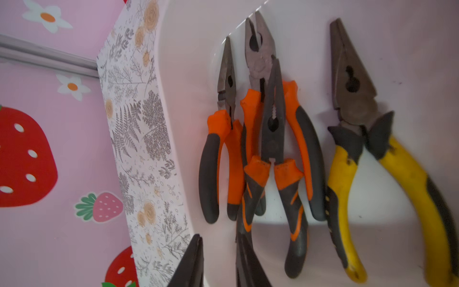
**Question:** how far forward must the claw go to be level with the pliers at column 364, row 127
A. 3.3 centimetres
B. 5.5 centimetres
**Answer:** A

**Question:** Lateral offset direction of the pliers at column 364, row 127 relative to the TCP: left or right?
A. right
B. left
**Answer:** A

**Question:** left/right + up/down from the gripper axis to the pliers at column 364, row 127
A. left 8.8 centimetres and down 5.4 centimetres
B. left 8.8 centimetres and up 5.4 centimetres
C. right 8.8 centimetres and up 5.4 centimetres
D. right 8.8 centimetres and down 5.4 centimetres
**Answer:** C

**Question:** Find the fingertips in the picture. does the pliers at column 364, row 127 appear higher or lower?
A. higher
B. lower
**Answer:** A

